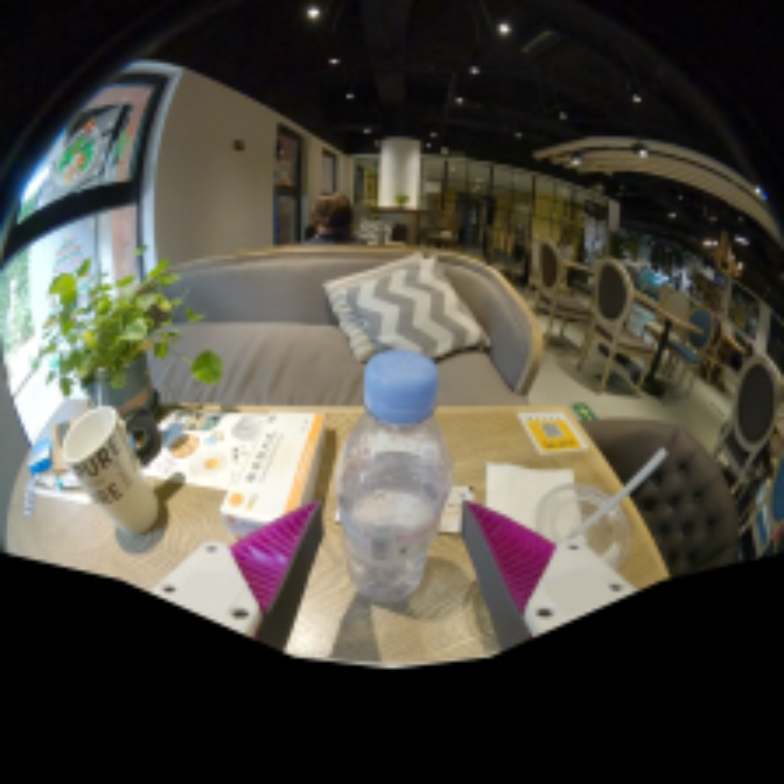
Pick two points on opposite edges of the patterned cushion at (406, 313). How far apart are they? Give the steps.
True size ≈ 43.3 cm
Edge pixels: (347, 333), (457, 297)
Size in the image = sqrt((457 - 347)^2 + (333 - 297)^2) = 116 px
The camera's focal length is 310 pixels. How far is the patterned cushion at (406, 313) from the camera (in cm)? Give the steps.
Depth = focal length * true size / size in the image = 310 * 43.3 / 116 = 115.7 cm
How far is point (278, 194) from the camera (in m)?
3.015
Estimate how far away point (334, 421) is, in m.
0.436
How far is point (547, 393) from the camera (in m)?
1.986
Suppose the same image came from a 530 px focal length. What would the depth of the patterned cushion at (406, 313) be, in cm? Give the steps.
Depth = focal length * true size / size in the image = 530 * 43.3 / 116 = 197.8 cm
